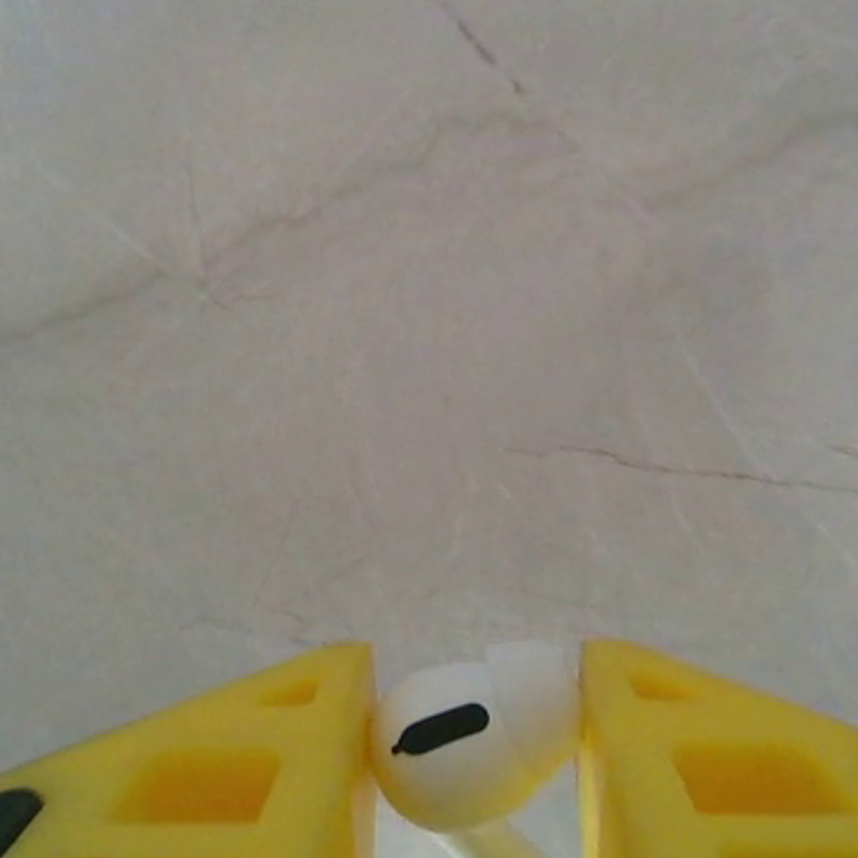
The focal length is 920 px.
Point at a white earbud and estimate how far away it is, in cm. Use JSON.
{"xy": [467, 733], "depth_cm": 9.2}
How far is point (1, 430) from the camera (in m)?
0.189
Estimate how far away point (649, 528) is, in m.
0.160
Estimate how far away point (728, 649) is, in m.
0.158
